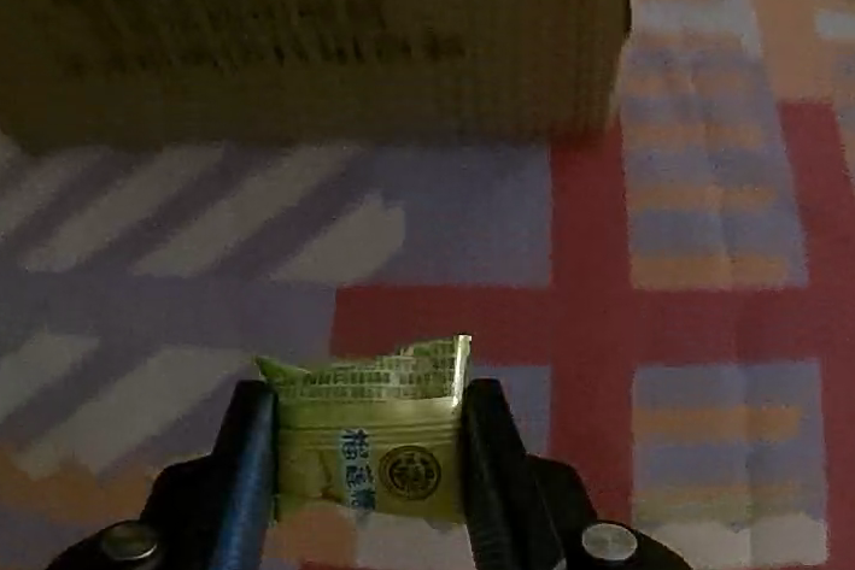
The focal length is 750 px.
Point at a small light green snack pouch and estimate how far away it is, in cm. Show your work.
Location: (372, 434)
Endpoints: (363, 357), (382, 512)
Span in pixels = √((382 − 363)² + (512 − 357)²) = 156 px
Actual span ≈ 2.5 cm
Depth = focal length × actual span ÷ span in pixels = 750 × 2.5 ÷ 156 = 12.0 cm
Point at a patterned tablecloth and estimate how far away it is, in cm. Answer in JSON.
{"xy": [779, 338], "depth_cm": 20.3}
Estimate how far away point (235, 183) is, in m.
0.26
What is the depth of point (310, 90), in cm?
23.5
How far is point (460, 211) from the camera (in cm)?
24.4
